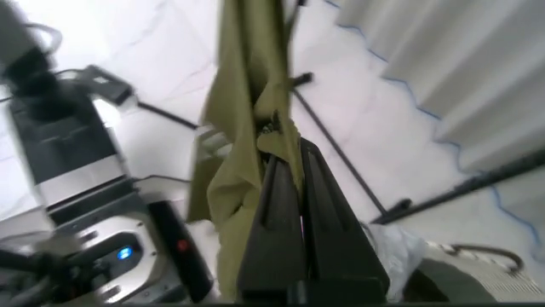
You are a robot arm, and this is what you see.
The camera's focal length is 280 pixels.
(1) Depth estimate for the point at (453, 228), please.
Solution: around 111.8 cm
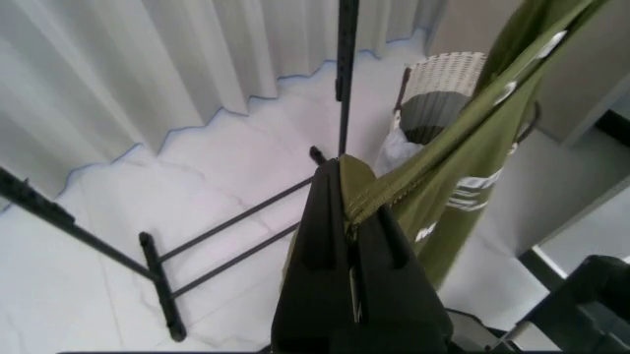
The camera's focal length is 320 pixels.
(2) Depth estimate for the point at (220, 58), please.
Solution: around 123.0 cm
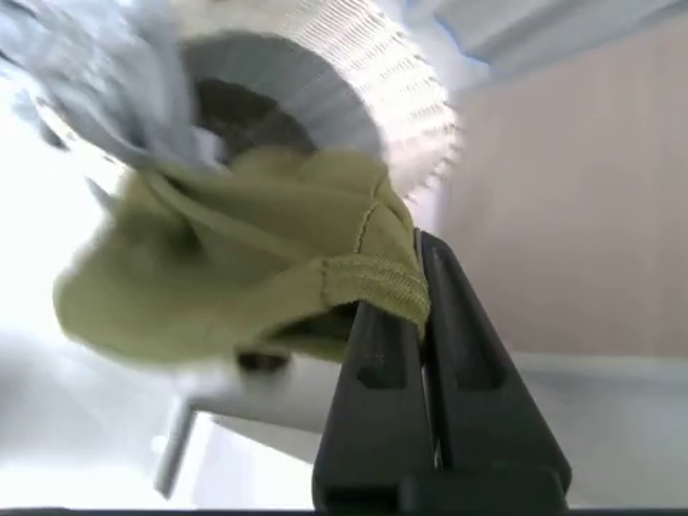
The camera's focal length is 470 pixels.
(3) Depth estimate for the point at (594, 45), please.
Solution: around 110.6 cm
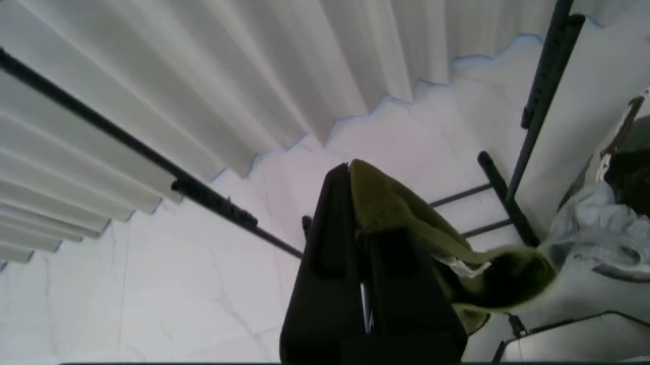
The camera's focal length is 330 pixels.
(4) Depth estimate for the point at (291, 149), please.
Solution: around 155.5 cm
